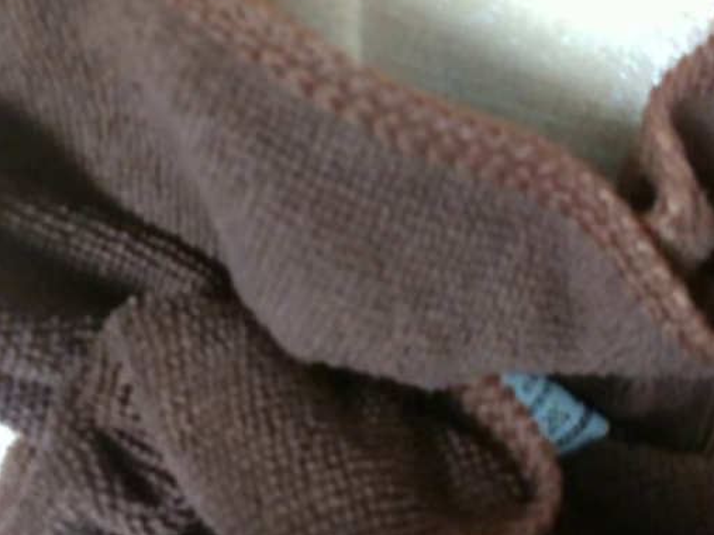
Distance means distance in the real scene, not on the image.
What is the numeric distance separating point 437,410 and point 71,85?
0.05 metres

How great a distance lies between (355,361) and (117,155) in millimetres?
32

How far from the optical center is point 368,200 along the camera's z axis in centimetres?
8.0

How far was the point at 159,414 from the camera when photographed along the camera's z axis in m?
0.08

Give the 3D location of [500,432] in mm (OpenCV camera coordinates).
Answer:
(14, 16, 84)

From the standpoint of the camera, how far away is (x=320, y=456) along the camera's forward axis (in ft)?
0.25

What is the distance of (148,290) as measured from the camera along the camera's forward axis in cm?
8.5

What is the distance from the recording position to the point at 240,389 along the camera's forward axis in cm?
8.0

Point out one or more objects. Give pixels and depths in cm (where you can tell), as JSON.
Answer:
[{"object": "bunched cloth", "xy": [349, 279], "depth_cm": 8.1}, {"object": "small blue label", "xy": [554, 408]}]

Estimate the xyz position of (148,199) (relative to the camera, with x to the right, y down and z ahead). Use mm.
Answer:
(-21, -7, 86)

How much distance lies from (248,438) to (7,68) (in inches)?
1.72

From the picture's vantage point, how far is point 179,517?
0.275 feet

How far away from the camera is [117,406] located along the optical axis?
3.26 inches

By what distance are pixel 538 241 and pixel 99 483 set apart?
1.92 inches

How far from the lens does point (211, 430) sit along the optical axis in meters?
0.08
